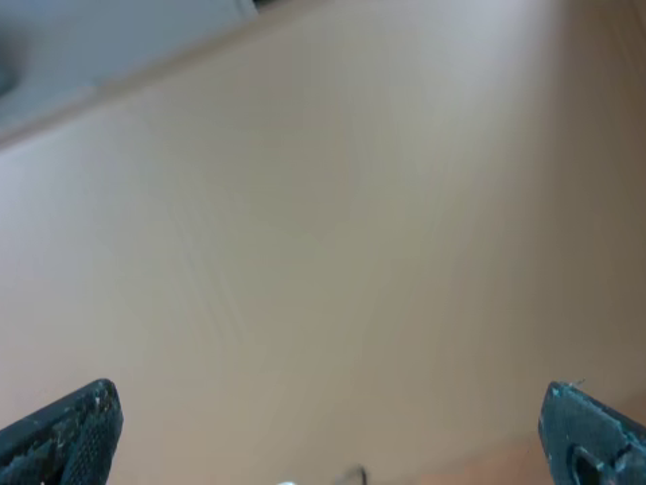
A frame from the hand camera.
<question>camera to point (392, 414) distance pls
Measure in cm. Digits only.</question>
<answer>68.5</answer>
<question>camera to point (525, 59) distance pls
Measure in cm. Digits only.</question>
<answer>64.8</answer>
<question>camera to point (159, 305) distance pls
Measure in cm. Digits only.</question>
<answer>70.8</answer>
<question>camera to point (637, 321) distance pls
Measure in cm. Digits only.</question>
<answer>64.5</answer>
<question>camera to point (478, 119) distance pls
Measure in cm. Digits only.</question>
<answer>65.7</answer>
